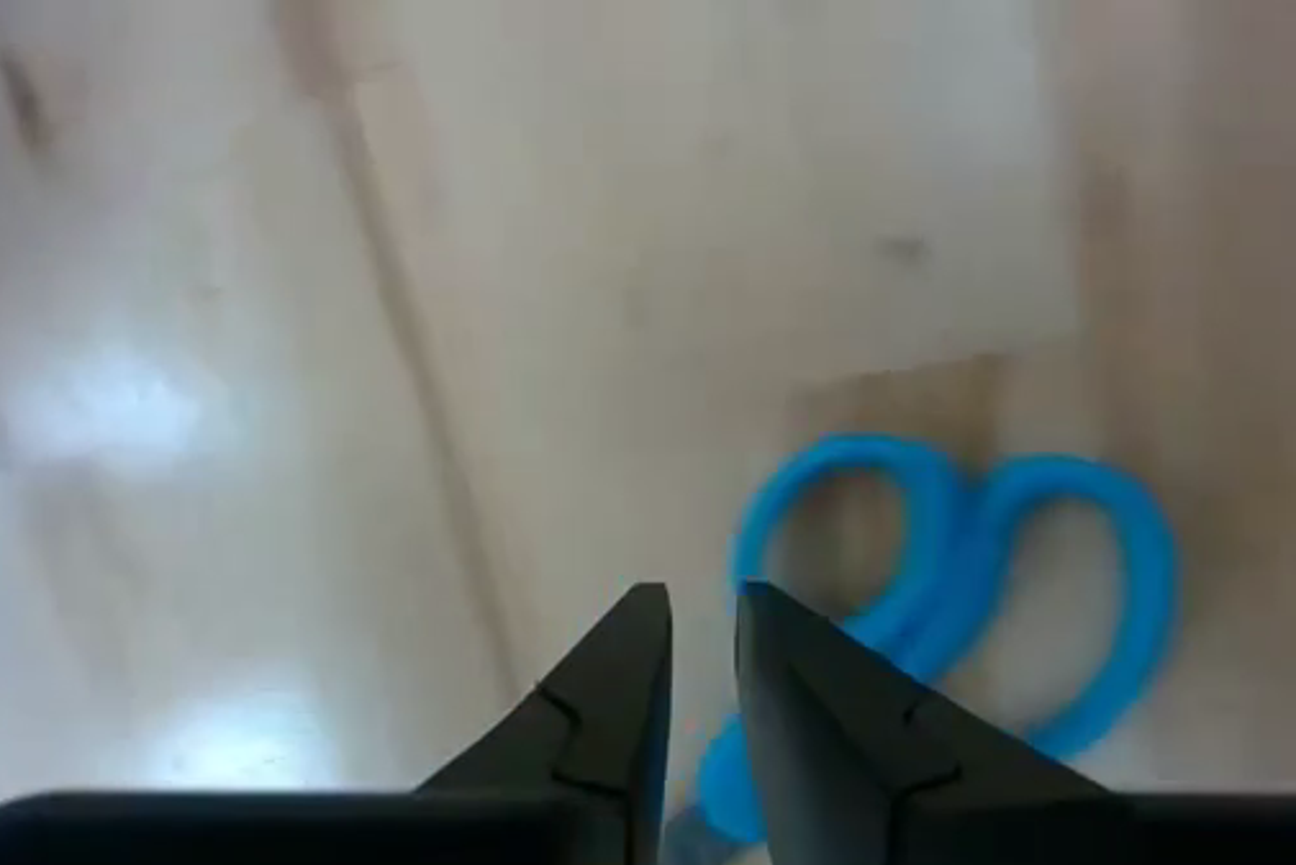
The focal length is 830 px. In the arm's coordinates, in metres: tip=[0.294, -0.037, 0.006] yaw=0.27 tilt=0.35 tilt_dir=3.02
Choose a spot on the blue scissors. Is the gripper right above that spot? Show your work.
Blue scissors: pixel (922, 625)
Where the gripper would land: (742, 564)
Offset right in the picture ≈ 0.028 m
Offset up in the picture ≈ -0.006 m
Picture right, in the arm's axes = (cos(yaw), sin(yaw)) = (cos(0.27), sin(0.27)) = (0.964, 0.267)
Picture up, in the arm's axes = (-sin(yaw), cos(yaw)) = (-0.267, 0.964)
Move = offset right · picture right + offset up · picture up = 0.028 · (0.964, 0.267) + (-0.006) · (-0.267, 0.964) = (0.029, 0.002) m
New position = tip + move = (0.294, -0.037) + (0.029, 0.002) = (0.323, -0.035) m
Length of the move = √(0.029² + 0.002²) = 0.029 m
Lined up (within 0.02 m)? 0.029 ≥ 0.02, so no
